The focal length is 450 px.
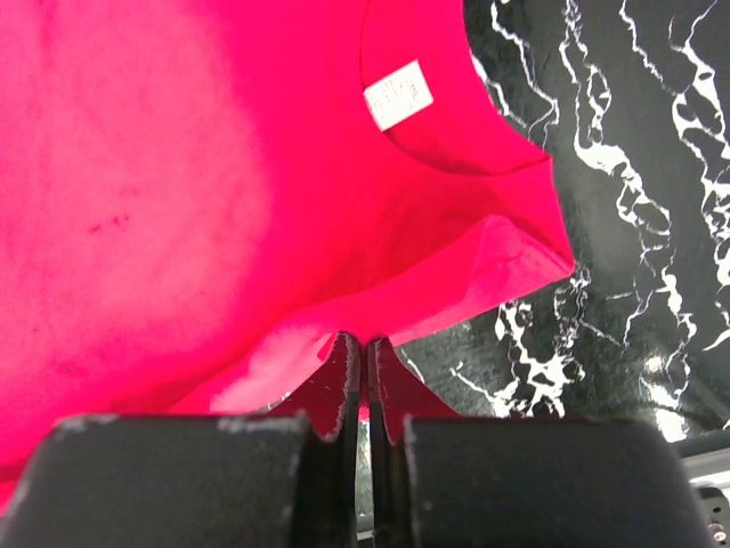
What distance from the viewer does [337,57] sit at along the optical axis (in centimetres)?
24.8

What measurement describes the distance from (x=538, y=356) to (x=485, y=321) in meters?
0.05

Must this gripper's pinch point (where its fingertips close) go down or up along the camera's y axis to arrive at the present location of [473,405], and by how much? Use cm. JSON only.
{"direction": "down", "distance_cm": 7.7}

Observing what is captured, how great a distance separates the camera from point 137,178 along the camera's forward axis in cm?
28.3

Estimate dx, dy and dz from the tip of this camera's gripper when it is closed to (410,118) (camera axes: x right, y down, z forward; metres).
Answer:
(0.025, -0.113, 0.110)

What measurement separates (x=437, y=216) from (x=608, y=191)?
0.346ft

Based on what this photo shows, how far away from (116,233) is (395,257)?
187 millimetres

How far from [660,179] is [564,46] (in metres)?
0.10

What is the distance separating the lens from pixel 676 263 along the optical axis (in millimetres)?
286

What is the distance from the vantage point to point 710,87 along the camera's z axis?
9.71 inches

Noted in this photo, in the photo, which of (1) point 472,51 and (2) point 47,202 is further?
(2) point 47,202

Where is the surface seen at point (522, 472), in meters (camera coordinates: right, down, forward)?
(0.011, 0.014, 0.031)

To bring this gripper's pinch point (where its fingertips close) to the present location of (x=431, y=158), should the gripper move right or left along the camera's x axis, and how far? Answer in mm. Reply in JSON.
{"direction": "right", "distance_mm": 39}

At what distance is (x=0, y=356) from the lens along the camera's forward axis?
34.2cm

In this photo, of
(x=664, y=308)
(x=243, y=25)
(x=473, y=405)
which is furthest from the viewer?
(x=473, y=405)

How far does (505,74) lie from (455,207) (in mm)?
79

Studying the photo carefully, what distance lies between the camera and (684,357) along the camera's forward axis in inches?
12.28

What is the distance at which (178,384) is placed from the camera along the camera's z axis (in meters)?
0.34

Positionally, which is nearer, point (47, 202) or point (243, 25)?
point (243, 25)

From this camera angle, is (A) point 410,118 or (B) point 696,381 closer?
(A) point 410,118

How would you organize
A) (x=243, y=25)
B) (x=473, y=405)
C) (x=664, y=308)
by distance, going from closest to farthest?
(x=243, y=25) < (x=664, y=308) < (x=473, y=405)

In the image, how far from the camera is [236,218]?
289 mm

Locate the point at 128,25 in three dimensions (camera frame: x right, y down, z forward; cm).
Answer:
(-13.6, -14.3, 25.0)

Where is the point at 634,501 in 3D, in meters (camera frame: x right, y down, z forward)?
(0.018, 0.015, 0.030)

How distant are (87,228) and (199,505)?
32.5 cm

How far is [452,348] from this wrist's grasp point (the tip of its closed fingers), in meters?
0.18

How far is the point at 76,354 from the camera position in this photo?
0.34 metres
